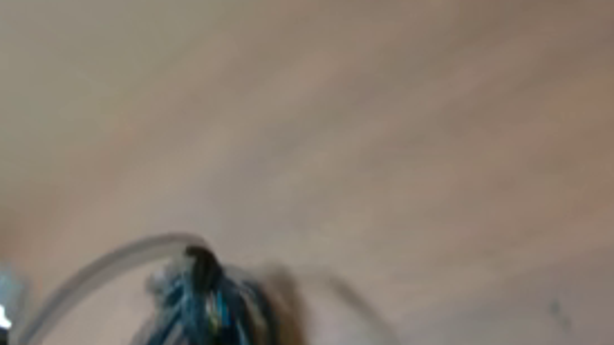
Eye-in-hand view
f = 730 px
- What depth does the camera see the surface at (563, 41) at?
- roughly 37 centimetres
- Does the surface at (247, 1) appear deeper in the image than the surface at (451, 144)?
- yes
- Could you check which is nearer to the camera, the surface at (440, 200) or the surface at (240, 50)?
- the surface at (440, 200)
